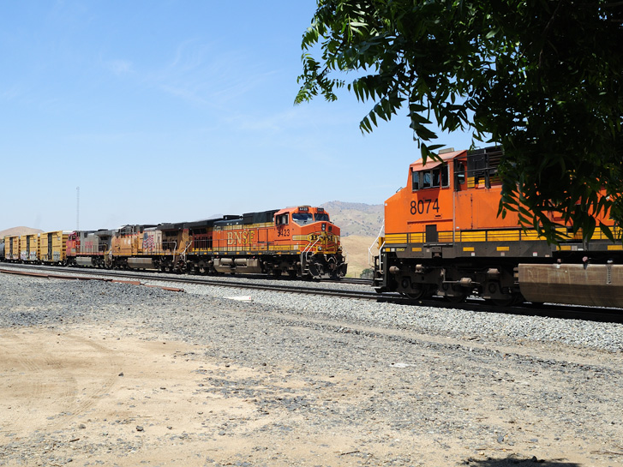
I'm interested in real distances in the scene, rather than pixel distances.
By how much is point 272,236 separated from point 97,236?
2873cm

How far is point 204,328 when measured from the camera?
41.0 ft

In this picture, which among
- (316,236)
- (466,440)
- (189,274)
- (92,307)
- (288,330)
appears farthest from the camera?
(189,274)

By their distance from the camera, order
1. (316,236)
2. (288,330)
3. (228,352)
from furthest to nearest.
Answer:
(316,236)
(288,330)
(228,352)

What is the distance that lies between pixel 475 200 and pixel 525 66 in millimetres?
13245

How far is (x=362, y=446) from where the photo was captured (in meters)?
5.34

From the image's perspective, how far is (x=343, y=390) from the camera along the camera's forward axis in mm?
7349

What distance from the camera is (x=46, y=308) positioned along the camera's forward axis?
15.9 metres

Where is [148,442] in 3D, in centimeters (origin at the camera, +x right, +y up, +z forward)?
(-150, -192, 540)

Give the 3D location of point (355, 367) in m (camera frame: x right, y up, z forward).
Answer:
(0.64, -1.97, 8.70)

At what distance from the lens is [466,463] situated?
496cm

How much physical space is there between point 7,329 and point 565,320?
1226cm

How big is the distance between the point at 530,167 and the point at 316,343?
820 centimetres

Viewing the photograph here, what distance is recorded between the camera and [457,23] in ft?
9.22

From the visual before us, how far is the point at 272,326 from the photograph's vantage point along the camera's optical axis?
502 inches

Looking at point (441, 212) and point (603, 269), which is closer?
point (603, 269)

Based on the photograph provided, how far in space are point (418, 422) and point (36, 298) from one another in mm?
15322

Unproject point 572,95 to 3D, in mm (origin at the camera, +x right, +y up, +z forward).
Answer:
(1491, 787, 3389)

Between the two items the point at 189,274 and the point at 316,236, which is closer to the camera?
the point at 316,236

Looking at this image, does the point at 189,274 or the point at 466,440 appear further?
the point at 189,274

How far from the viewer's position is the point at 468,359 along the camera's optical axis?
9270 mm

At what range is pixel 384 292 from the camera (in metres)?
20.3

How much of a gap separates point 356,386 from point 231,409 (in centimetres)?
181
